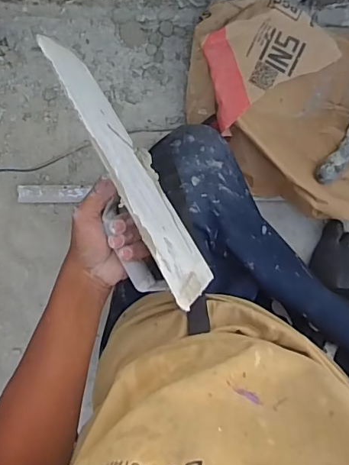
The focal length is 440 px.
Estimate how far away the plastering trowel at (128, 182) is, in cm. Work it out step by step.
Endpoints: (41, 34), (189, 311)
True size ~ 32.6 cm
Apparent size = sqrt((189 - 41)**2 + (311 - 34)**2) = 314 px
Distance = focal length * true size / apparent size = 440 * 32.6 / 314 = 45.7 cm
